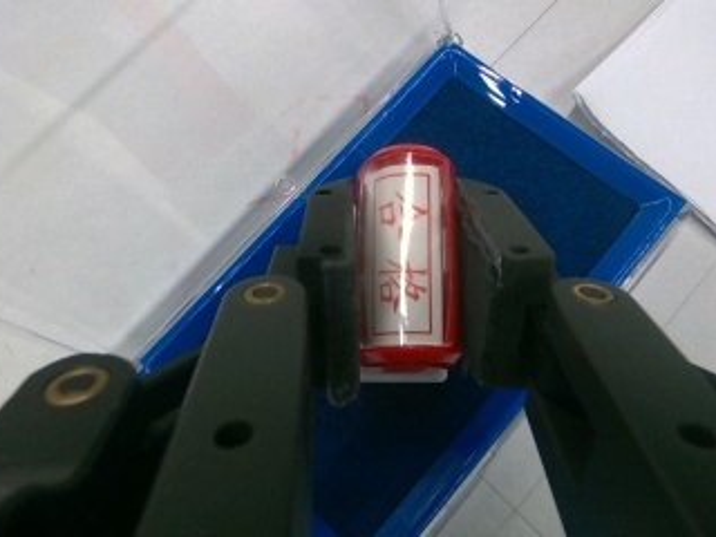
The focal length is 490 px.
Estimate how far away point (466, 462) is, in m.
0.12
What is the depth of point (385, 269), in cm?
10.2
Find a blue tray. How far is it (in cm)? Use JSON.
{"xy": [399, 444], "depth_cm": 12.1}
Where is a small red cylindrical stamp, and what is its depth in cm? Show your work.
Pixel: (406, 213)
Endpoints: (405, 144), (411, 370)
Apparent span = sqrt((411 - 405)^2 + (370 - 144)^2) = 226 px
True span: about 4.9 cm
Distance from the camera = focal length * true span / apparent span = 490 * 4.9 / 226 = 10.6 cm
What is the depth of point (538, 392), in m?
0.09
